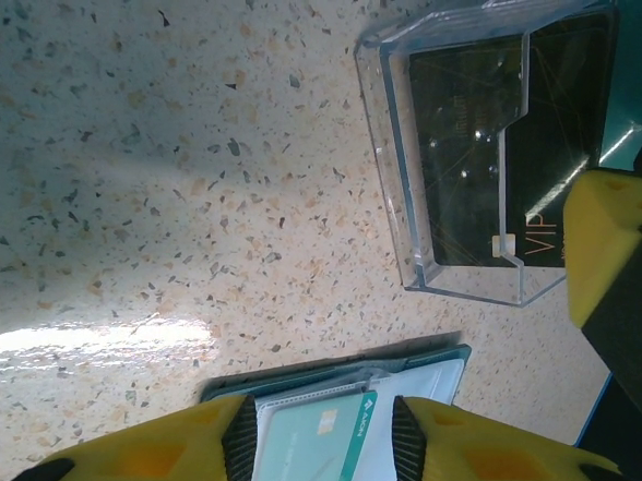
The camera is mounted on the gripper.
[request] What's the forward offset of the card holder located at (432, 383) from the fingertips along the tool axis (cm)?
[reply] Close to 10.0 cm.
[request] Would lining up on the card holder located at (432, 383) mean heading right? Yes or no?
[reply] Yes
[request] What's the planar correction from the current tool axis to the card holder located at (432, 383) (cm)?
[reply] It's 5.6 cm to the right and 8.3 cm down in the gripper's frame.
